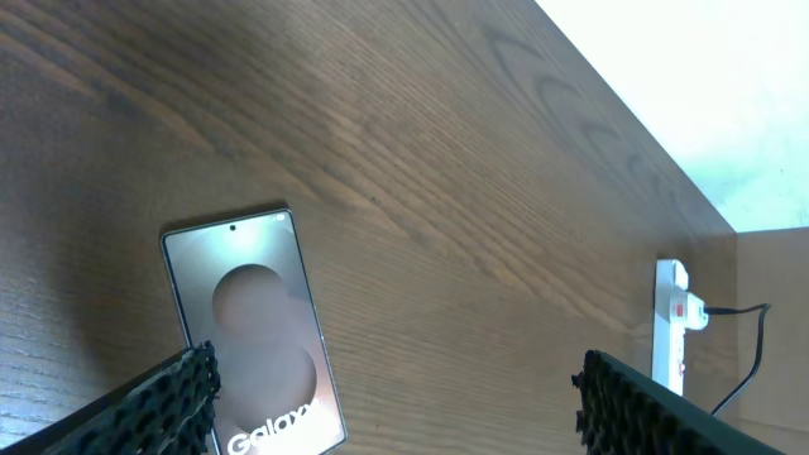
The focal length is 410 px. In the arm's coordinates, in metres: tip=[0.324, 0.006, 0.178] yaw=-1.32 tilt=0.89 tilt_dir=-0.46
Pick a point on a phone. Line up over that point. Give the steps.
Phone: pixel (237, 273)
Going straight down, the gripper lands at: (205, 326)
Gap right in the picture ≈ 0.015 m
Gap up in the picture ≈ 0.031 m
Picture right, in the arm's axes = (cos(yaw), sin(yaw)) = (cos(-1.32), sin(-1.32)) = (0.248, -0.969)
Picture up, in the arm's axes = (-sin(yaw), cos(yaw)) = (0.969, 0.248)
Move = gap right × picture right + gap up × picture up = 0.015 × (0.248, -0.969) + 0.031 × (0.969, 0.248) = (0.034, -0.007) m
New position = tip + move = (0.324, 0.006) + (0.034, -0.007) = (0.358, -0.001) m
Length of the move = √(0.034² + (-0.007)²) = 0.035 m
Lined up before moving (within 0.02 m)? 0.035 ≥ 0.02, so no
